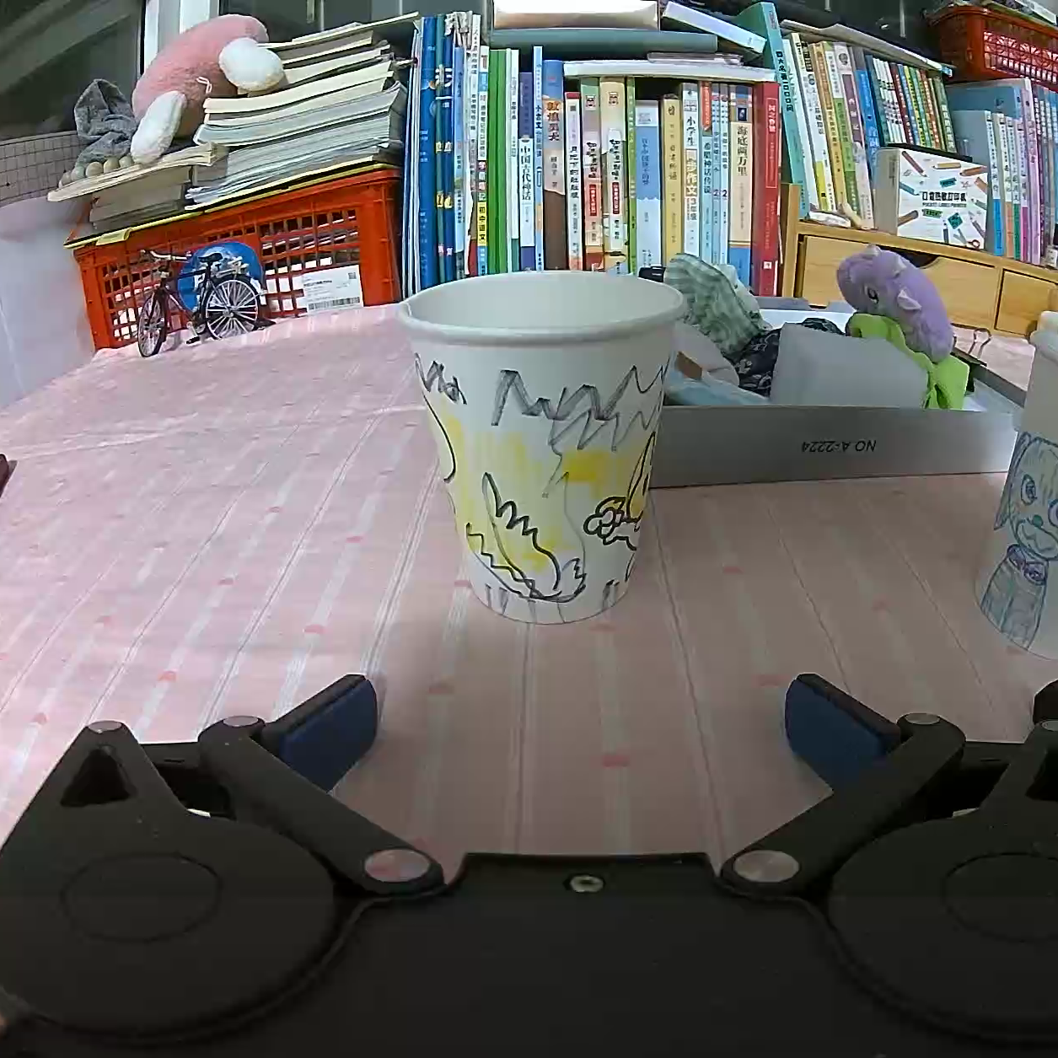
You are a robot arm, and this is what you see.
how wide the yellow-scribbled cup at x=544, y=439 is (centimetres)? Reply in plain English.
From the image, the width of the yellow-scribbled cup at x=544, y=439 is estimated at 6.1cm.
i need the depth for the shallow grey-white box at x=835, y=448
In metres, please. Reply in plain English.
The camera is separated from the shallow grey-white box at x=835, y=448 by 0.253m.
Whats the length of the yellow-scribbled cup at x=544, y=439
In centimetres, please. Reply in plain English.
The longest visible dimension of the yellow-scribbled cup at x=544, y=439 is 10.7cm.
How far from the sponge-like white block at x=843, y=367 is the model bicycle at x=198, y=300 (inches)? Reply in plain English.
Between the model bicycle at x=198, y=300 and the sponge-like white block at x=843, y=367, the distance is 22.7in.
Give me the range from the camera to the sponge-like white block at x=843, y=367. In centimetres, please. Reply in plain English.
Looking through the camera, the sponge-like white block at x=843, y=367 is about 25.2cm away.
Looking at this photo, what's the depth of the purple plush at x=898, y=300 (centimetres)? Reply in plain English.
In camera coordinates, the purple plush at x=898, y=300 has a depth of 28.1cm.
